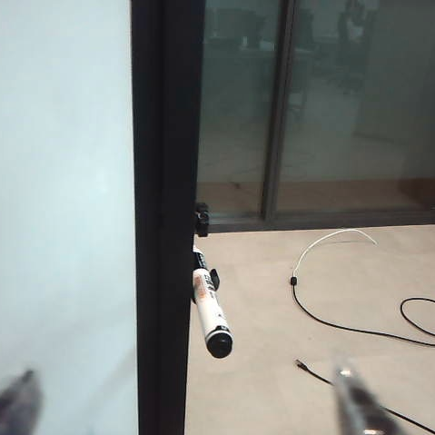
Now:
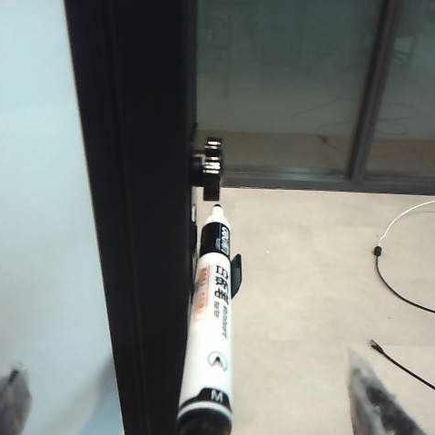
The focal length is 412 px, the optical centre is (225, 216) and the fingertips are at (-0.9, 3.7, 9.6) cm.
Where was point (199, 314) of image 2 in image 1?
[202, 298]
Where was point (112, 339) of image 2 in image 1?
[137, 333]
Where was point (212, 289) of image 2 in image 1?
[206, 286]
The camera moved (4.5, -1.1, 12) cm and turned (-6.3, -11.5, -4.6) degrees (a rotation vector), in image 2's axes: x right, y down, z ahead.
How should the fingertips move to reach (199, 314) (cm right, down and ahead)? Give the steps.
Match in image 1: (202, 298)
Lens distortion: small
Without the rotation = (202, 298) rotated by (6.3, 11.5, 4.6) degrees = (280, 253)
Disparity in x = 280 - 199 = 81 px
Pixels from centre = 280 - 225 = 55 px
Depth = (focal length × move right - pixels from centre × move ahead) / disparity = (412 × 4.5 - 55 × 12) / 81 = (1854 - 660) / 81 = 1194 / 81 = 14.7 cm
Right of the camera = (x - centre x) × depth / focal length = (199 - 225) × 14.7 / 412 = -0.9 cm
Down from the camera = (y - centre y) × depth / focal length = (314 - 216) × 14.7 / 412 = 3.5 cm
Offset = (right, down, depth) - fingertips = (-0.9, 3.5, 14.7) - (-0.9, 3.7, 9.6) = (0.0, -0.2, 5.1) cm
Is that point where the fingertips would close? no
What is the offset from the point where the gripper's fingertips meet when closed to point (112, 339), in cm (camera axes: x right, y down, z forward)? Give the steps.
Match in image 1: (137, 333)
Lens distortion: small
Without the rotation = (137, 333) rotated by (6.3, 11.5, 4.6) degrees = (215, 279)
Disparity in x = 215 - 112 = 103 px
Pixels from centre = 215 - 225 = -10 px
Depth = (focal length × move right - pixels from centre × move ahead) / disparity = (412 × 4.5 - (-10) × 12) / 103 = (1854 - (-120)) / 103 = 1974 / 103 = 19.2 cm
Right of the camera = (x - centre x) × depth / focal length = (112 - 225) × 19.2 / 412 = -5.3 cm
Down from the camera = (y - centre y) × depth / focal length = (339 - 216) × 19.2 / 412 = 5.7 cm
Offset = (right, down, depth) - fingertips = (-5.3, 5.7, 19.2) - (-0.9, 3.7, 9.6) = (-4.4, 2.0, 9.6) cm
Is that point where the fingertips would close? no
